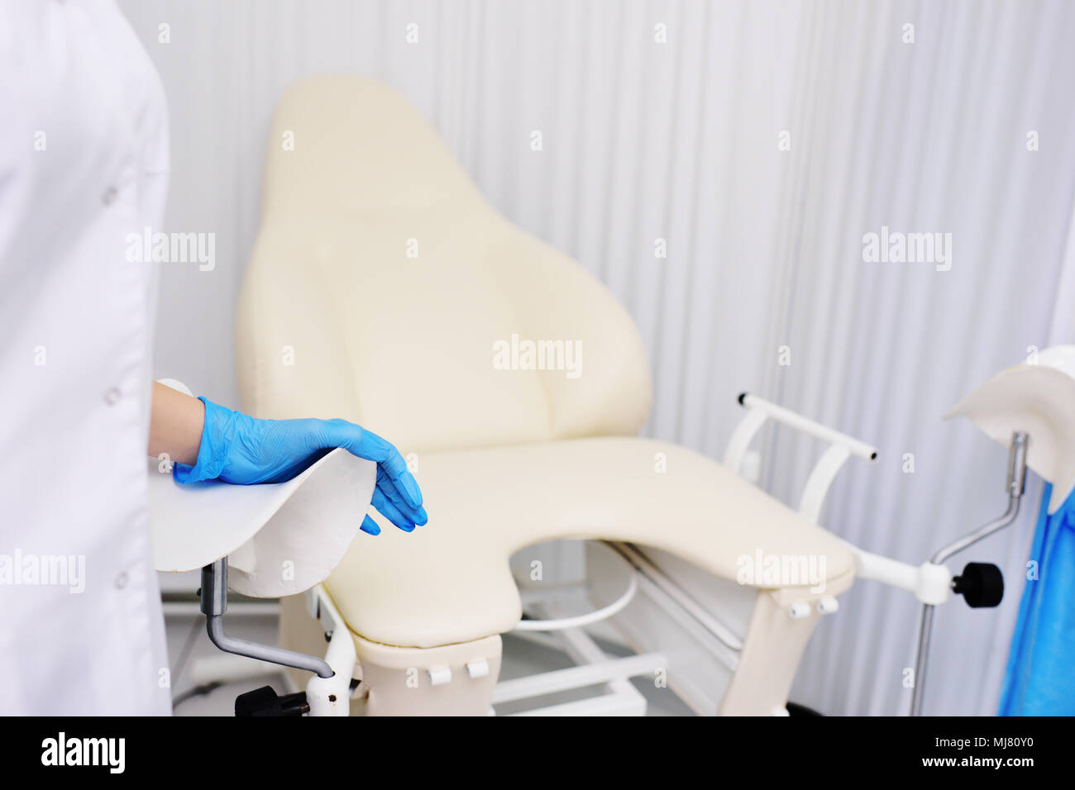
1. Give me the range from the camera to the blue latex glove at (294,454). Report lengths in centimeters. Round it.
Looking through the camera, the blue latex glove at (294,454) is about 107cm away.
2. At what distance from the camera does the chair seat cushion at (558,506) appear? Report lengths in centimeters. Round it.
Seen from the camera, the chair seat cushion at (558,506) lies at a depth of 124cm.
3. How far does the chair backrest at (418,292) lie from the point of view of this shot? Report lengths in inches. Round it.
The z-distance from the camera to the chair backrest at (418,292) is 59in.
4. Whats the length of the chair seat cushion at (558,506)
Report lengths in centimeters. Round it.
A ruler laid along the chair seat cushion at (558,506) would read about 51cm.
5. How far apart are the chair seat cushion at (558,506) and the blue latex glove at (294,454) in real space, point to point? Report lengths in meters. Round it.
distance from the chair seat cushion at (558,506) to the blue latex glove at (294,454) is roughly 0.30m
